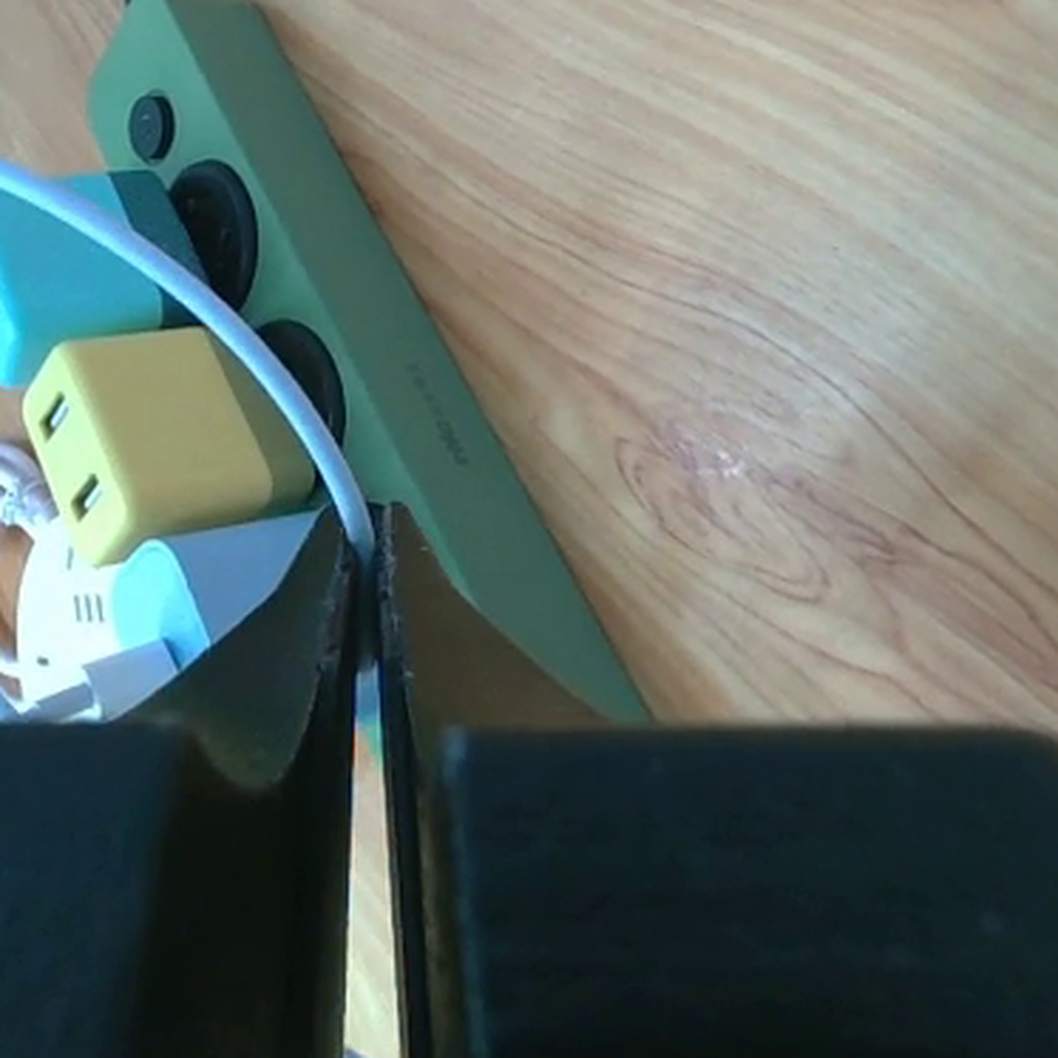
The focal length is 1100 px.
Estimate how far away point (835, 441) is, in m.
0.178
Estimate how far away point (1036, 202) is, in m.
0.154
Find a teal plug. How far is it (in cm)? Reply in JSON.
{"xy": [41, 290], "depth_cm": 22.0}
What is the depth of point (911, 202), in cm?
16.6
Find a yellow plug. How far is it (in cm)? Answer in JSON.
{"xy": [160, 441], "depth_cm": 20.0}
